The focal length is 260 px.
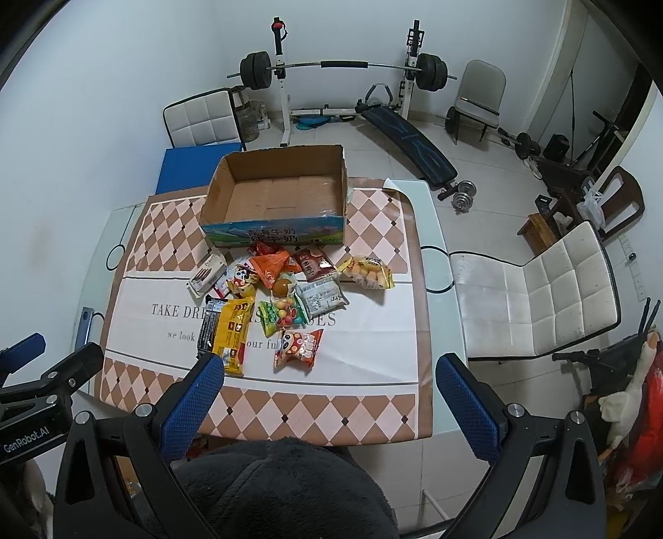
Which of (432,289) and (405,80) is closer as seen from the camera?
(432,289)

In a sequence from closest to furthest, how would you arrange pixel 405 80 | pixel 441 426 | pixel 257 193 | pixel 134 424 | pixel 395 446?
pixel 134 424 → pixel 441 426 → pixel 257 193 → pixel 395 446 → pixel 405 80

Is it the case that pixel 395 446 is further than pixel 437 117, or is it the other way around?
pixel 437 117

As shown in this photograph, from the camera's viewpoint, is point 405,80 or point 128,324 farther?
point 405,80

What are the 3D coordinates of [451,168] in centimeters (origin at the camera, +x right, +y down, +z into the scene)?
(89.9, -83.1, 159.5)

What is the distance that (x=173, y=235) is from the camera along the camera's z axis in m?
0.637

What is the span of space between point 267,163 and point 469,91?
2.106m

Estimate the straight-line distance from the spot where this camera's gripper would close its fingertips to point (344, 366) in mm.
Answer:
388

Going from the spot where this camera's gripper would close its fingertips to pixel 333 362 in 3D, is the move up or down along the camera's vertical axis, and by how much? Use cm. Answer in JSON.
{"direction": "down", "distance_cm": 12.6}

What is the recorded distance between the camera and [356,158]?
1.770 meters

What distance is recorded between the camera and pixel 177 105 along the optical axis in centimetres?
88.4

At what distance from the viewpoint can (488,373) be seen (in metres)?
1.073

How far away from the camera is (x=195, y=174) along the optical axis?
1034 mm

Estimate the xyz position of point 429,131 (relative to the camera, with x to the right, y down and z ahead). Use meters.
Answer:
(0.935, -1.399, 1.956)

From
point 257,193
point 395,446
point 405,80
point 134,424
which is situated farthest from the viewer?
point 405,80

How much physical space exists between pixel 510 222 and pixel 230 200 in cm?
185.8

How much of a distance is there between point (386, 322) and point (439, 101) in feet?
7.847

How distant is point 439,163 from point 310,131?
1.118 m

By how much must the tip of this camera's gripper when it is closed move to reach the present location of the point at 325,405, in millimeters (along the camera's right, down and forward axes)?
(-8, 206, 331)

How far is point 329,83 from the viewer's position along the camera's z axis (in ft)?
5.512

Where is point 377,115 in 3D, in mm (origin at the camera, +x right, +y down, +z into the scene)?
(382, -1319, 1697)

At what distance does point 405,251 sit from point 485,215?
1.392m

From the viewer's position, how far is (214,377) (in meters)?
0.106

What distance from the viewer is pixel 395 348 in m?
0.506

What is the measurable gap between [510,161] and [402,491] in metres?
2.773

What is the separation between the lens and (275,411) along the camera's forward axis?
0.455 metres

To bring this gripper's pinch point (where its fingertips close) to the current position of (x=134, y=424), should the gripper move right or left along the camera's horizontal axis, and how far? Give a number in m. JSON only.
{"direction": "left", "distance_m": 0.070}
